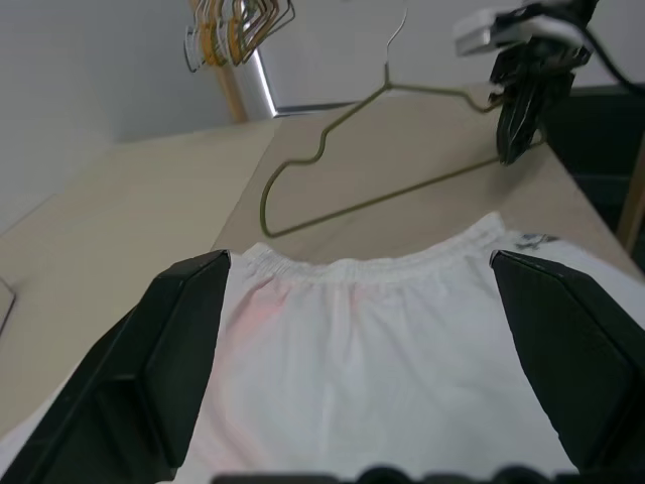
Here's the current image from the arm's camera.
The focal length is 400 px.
### Who's closer to the camera, the spot at pixel (526, 213) or the spot at pixel (483, 372)?
spot at pixel (483, 372)

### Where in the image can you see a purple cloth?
can't see any purple cloth

### Find the cloth and give the pixel.
(372, 344)

